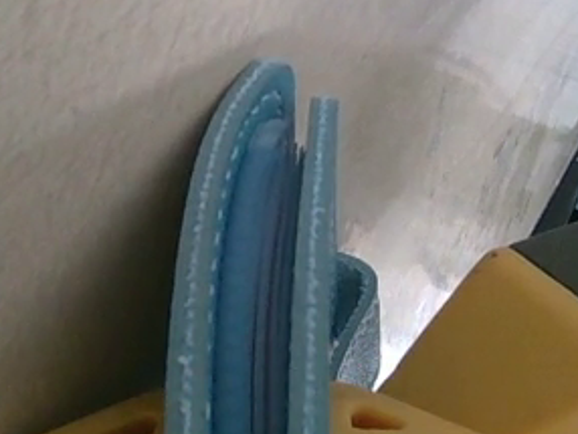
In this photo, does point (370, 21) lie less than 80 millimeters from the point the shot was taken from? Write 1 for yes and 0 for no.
0
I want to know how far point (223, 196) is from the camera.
77 millimeters
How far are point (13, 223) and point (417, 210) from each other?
131 millimeters
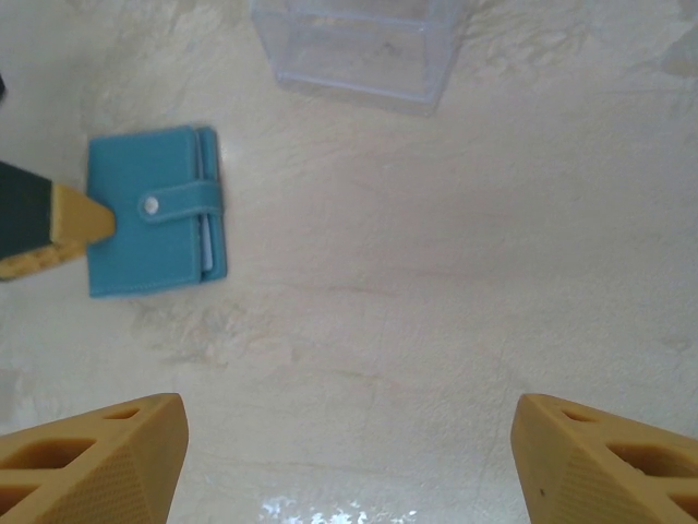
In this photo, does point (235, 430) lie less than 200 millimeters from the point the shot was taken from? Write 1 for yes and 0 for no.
0
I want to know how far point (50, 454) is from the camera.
73 millimeters
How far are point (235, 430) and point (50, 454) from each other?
182 millimeters
